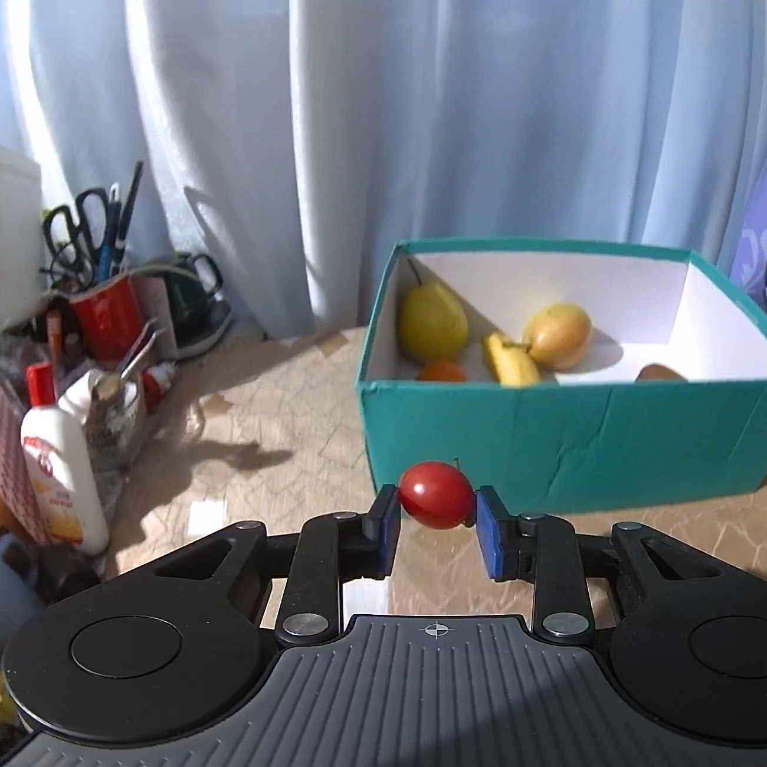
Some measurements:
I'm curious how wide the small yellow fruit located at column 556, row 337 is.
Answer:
around 5.6cm
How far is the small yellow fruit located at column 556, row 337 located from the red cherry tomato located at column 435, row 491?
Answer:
around 25.5cm
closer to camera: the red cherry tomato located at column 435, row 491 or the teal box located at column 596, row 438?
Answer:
the red cherry tomato
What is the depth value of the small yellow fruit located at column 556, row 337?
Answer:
around 36.2cm
